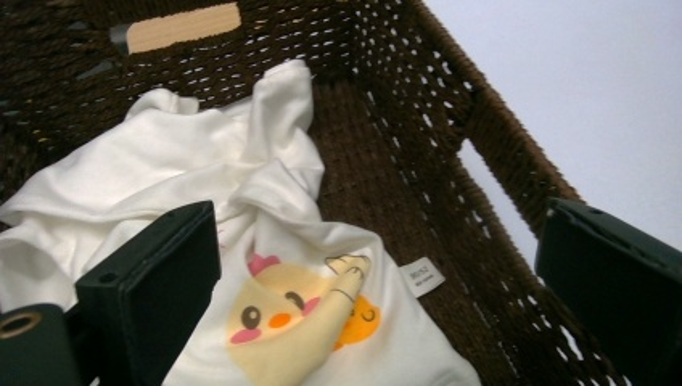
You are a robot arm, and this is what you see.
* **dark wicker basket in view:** 1
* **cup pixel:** cup not visible
